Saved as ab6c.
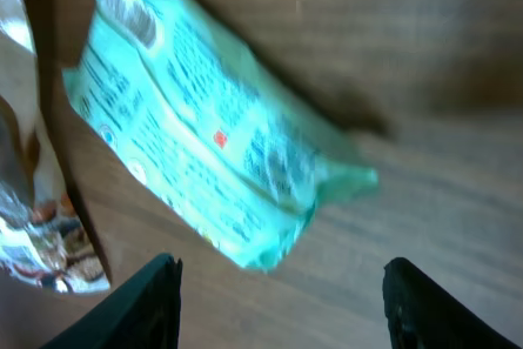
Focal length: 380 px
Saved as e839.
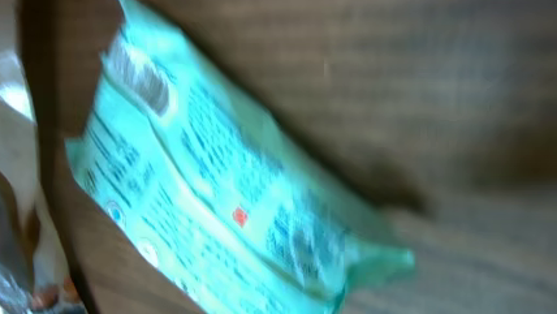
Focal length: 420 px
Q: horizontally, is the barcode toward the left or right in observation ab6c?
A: Left
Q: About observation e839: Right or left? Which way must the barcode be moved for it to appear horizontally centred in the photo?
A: Right
